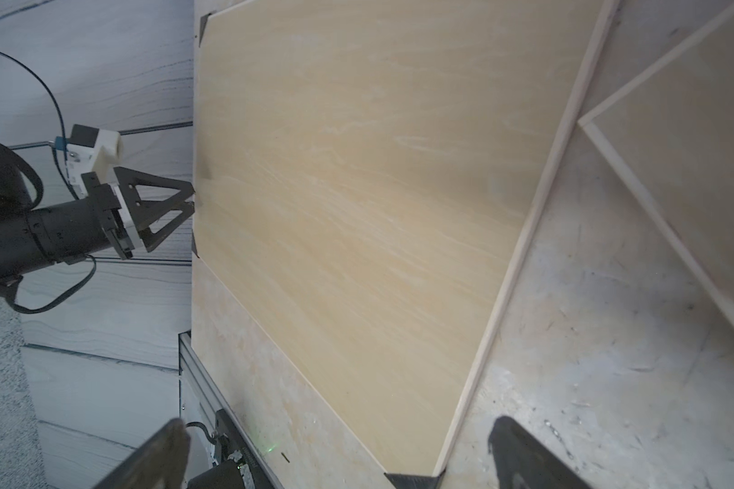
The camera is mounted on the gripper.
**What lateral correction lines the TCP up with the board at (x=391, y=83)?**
Right by 2.9 cm

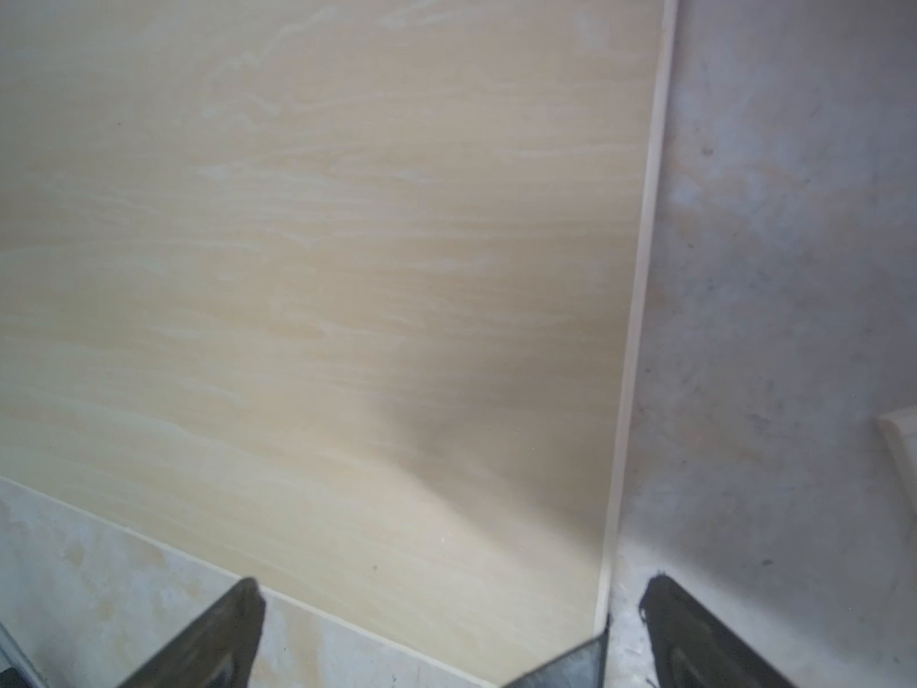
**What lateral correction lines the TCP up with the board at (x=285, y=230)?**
Left by 6.9 cm

